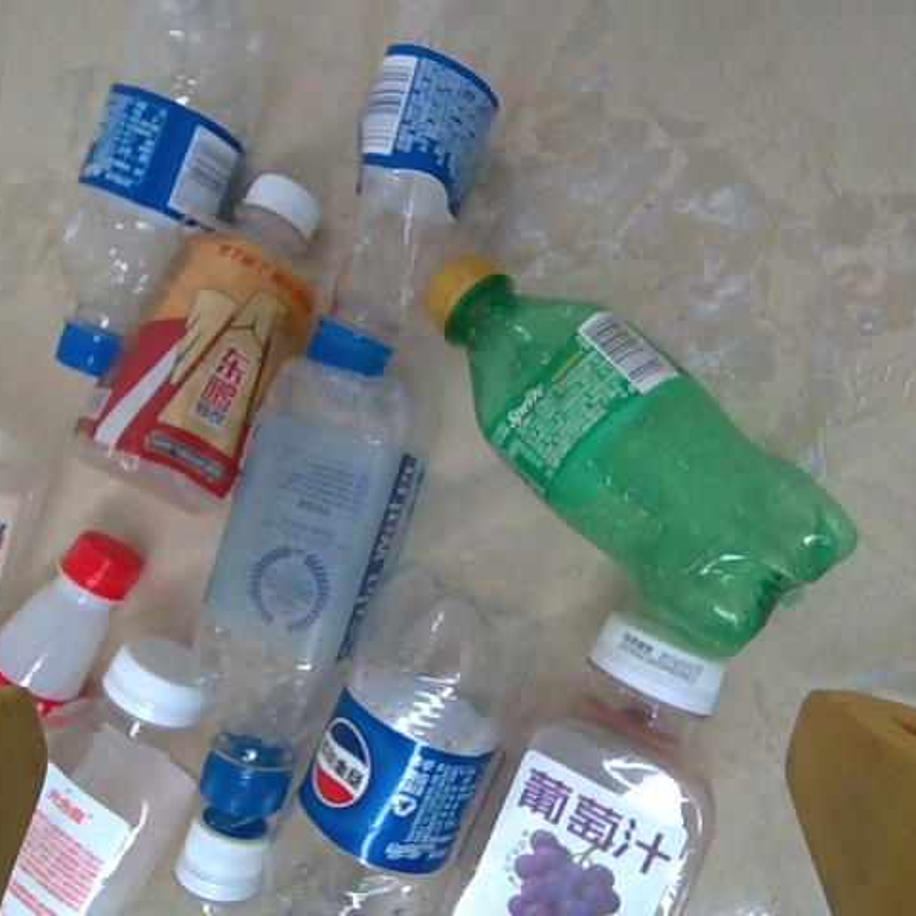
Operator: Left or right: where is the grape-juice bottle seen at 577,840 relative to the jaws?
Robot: right
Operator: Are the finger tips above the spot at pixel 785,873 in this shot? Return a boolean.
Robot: true
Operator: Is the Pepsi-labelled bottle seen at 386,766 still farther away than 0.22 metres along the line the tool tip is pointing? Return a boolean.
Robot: false
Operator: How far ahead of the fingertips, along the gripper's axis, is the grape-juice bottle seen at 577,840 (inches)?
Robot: 3.3 inches
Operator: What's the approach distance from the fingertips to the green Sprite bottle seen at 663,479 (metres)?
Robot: 0.121 metres
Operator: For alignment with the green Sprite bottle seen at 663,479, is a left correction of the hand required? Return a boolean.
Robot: false
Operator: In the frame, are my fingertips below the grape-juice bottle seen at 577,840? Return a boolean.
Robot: false
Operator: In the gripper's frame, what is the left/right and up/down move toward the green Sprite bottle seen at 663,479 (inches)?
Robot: 2.8 inches to the right, then 1.2 inches down
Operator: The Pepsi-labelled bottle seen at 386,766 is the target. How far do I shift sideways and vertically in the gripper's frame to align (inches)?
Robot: 0.4 inches to the left, then 4.6 inches down
